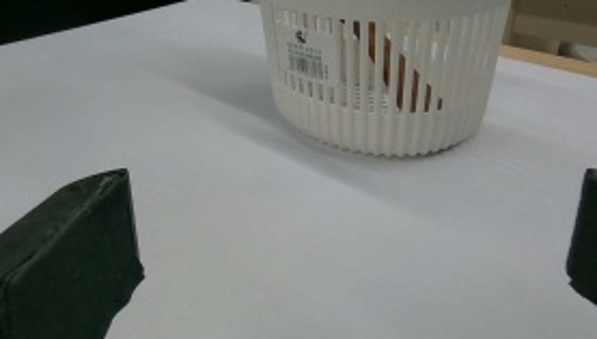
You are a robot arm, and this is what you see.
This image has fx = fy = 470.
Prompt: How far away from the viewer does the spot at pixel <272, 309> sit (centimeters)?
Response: Looks like 18.9cm.

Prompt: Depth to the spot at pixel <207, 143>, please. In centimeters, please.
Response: Somewhere near 30.8cm.

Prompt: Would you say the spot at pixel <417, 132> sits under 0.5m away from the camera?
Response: yep

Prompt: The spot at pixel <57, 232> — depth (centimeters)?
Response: That's 6.7cm.

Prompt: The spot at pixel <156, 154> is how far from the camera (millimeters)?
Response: Close to 298mm.

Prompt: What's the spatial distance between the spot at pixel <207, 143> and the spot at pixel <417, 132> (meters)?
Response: That's roughly 0.133m.

